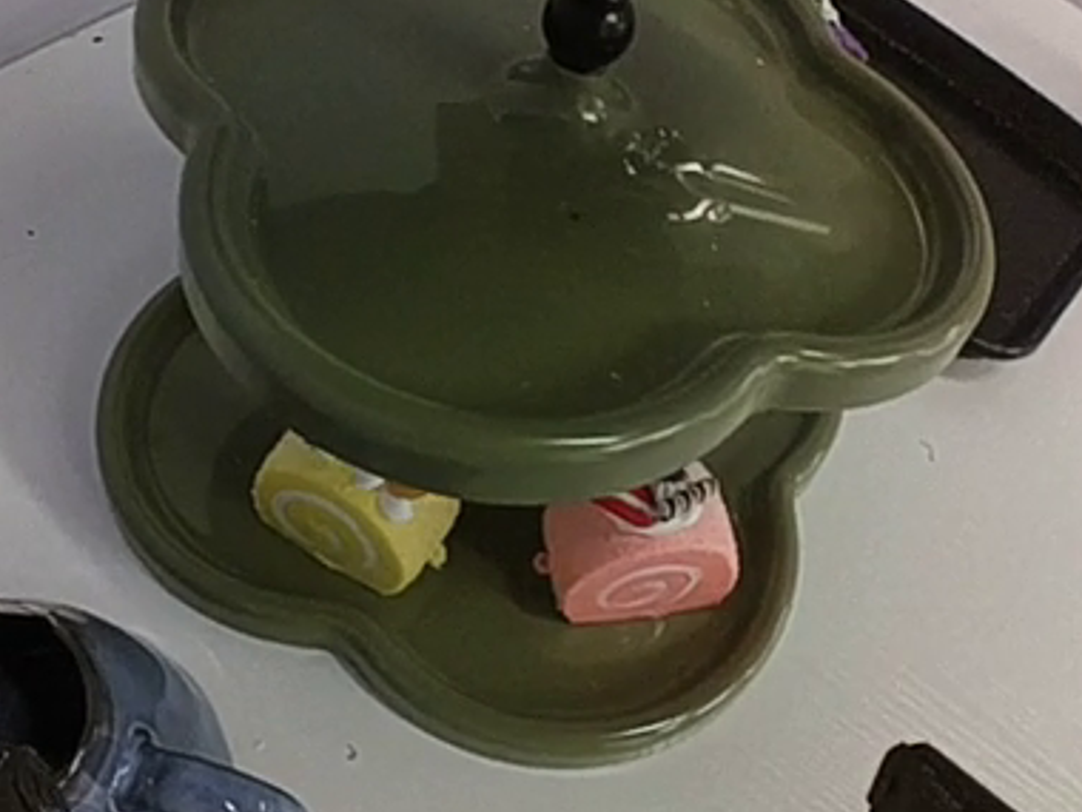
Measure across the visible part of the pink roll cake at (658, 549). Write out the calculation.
True size ≈ 5.7 cm
Opposite edges: (551, 581), (733, 527)
Size in the image = sqrt((733 - 551)^2 + (581 - 527)^2) = 190 px
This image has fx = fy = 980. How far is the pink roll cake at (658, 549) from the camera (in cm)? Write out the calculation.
Depth = focal length * true size / size in the image = 980 * 5.7 / 190 = 29.4 cm
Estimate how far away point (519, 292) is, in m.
0.214
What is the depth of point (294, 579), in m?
0.301
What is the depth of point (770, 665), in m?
0.299
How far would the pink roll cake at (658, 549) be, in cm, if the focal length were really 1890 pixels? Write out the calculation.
Depth = focal length * true size / size in the image = 1890 * 5.7 / 190 = 56.7 cm
